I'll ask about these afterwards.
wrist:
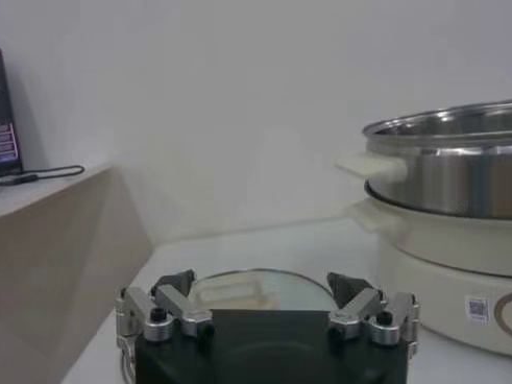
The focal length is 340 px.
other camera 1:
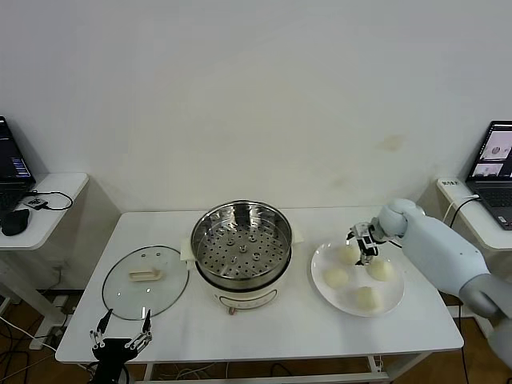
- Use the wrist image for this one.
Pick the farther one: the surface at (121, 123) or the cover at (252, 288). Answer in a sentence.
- Of the surface at (121, 123) and the cover at (252, 288), the camera is farther from the surface at (121, 123).
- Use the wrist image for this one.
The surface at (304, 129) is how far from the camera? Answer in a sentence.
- In camera coordinates, the surface at (304, 129) has a depth of 0.713 metres.
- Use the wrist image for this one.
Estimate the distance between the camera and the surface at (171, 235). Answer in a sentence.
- From the lens, the surface at (171, 235) is about 0.785 metres away.
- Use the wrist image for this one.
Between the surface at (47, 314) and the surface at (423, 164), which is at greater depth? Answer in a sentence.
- Ranking the surface at (47, 314) and the surface at (423, 164) by depth, the farther comes out as the surface at (47, 314).
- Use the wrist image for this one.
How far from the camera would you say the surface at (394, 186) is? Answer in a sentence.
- The z-distance from the camera to the surface at (394, 186) is 0.369 metres.
